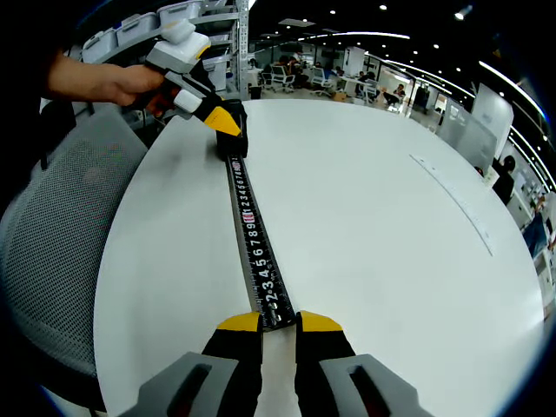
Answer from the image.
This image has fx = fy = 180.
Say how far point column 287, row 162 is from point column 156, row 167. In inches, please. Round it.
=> 9
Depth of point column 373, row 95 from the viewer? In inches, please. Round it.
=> 140
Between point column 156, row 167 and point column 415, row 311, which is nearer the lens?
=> point column 415, row 311
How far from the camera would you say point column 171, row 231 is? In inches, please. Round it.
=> 7
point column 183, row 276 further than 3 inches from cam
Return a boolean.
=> true
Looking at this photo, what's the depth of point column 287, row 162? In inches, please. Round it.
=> 10
